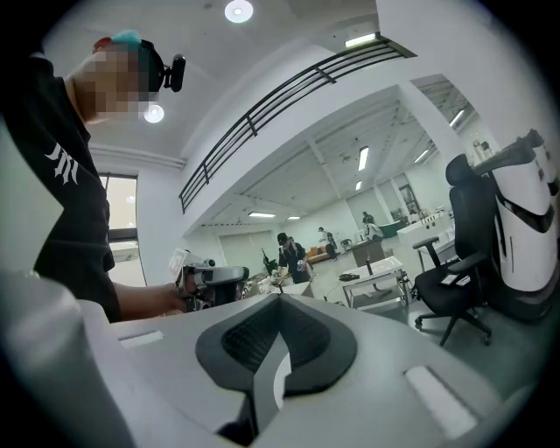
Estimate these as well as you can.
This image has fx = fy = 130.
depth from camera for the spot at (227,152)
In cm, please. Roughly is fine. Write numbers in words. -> Two hundred thirty-nine centimetres
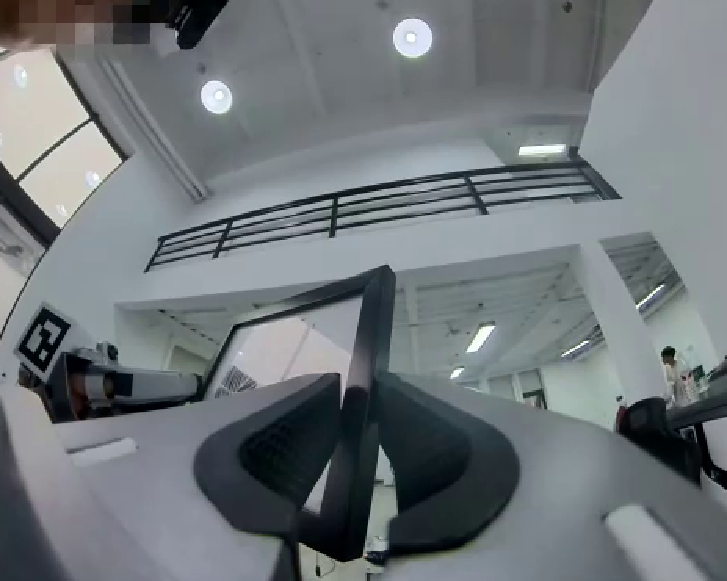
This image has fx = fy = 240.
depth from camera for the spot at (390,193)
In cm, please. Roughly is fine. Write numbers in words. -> Two hundred fifty-three centimetres
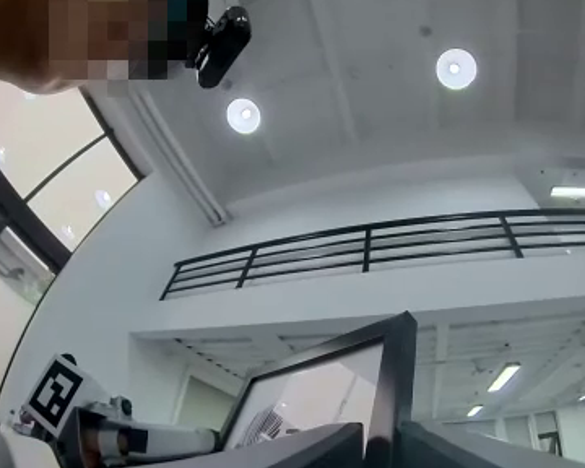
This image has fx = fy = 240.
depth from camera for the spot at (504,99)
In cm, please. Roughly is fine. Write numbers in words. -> Three hundred twenty centimetres
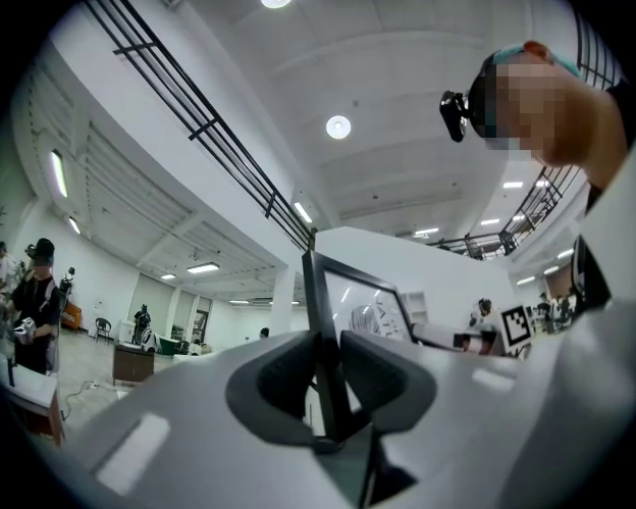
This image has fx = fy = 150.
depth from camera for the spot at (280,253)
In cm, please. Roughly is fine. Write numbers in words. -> Two hundred forty-four centimetres
